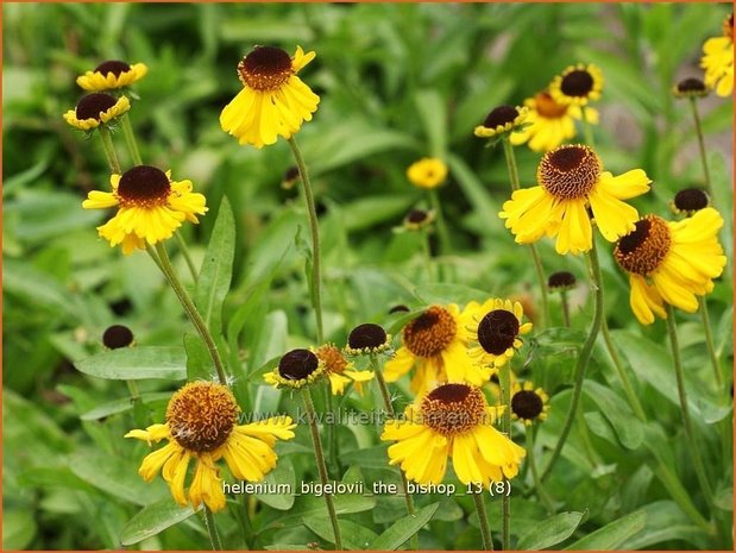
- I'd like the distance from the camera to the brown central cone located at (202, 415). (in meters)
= 0.486
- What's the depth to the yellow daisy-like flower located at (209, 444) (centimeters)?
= 48.7
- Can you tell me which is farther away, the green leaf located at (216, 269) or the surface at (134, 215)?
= green leaf located at (216, 269)
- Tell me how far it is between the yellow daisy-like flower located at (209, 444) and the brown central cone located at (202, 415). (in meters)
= 0.008
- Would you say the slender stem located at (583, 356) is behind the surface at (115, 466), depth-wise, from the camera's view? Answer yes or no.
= No.
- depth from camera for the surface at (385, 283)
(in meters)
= 0.753
